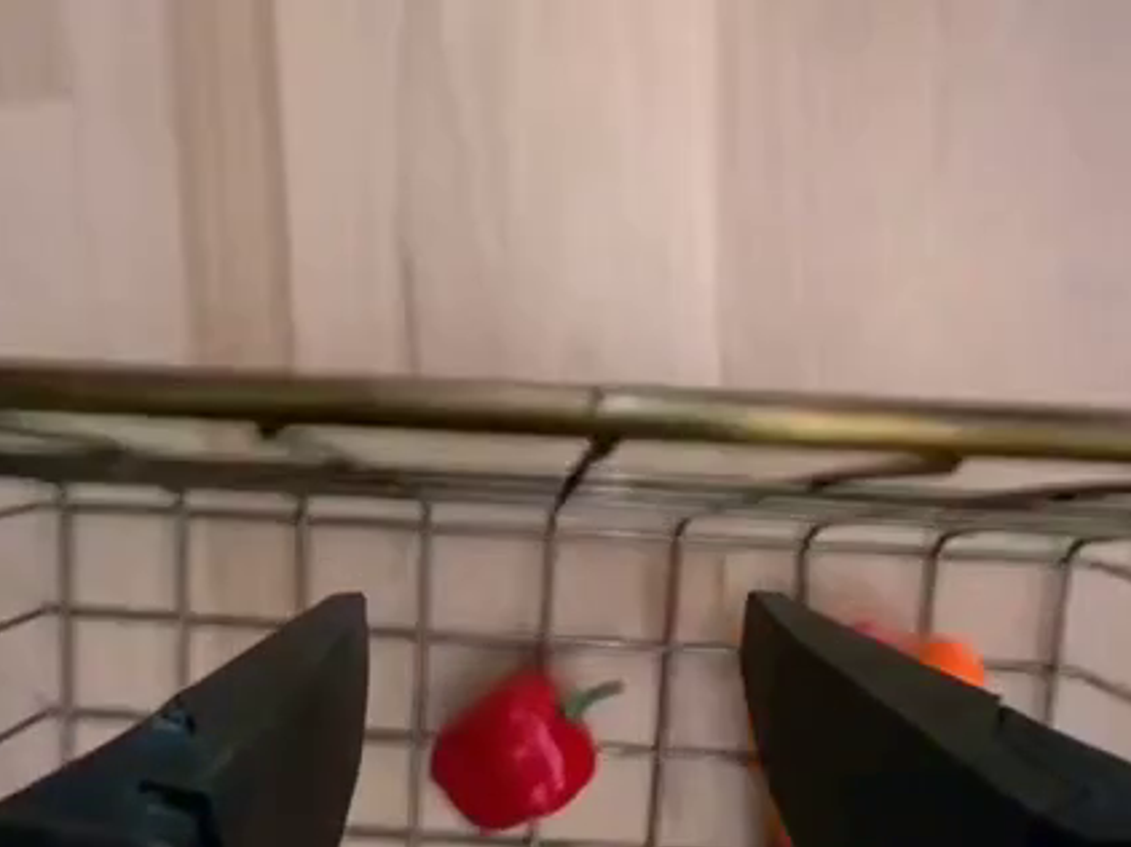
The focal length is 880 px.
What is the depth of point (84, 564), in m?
0.216
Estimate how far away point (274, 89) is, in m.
0.197
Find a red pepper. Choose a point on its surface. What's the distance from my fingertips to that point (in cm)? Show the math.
Where the fingertips would meet: at (571, 634), depth ≈ 10.9 cm
Red pepper: at (510, 754), depth ≈ 19.5 cm
Ahead = object depth − fingertip depth = 19.5 − 10.9 = 8.6 cm
Right of the fingertips ≈ -0.5 cm
Down from the fingertips ≈ 4.2 cm
Distance = √(ahead² + right² + down²) = √(8.6² + (-0.5)² + 4.2²) = 9.6 cm
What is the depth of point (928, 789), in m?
0.073
